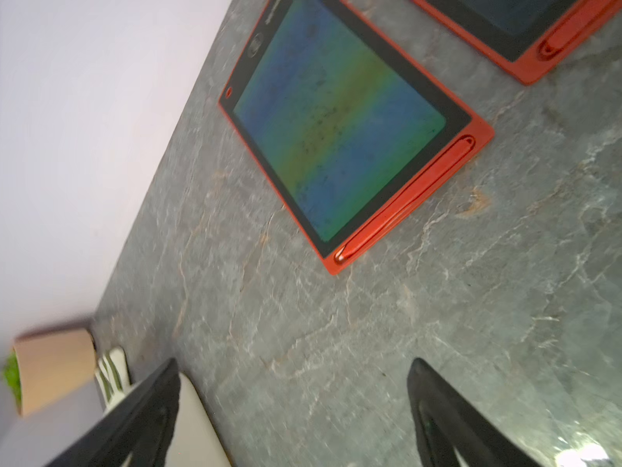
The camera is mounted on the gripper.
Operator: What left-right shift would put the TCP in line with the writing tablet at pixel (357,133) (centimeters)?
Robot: Right: 5.1 cm
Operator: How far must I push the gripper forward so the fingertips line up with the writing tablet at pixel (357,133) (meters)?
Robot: 0.155 m
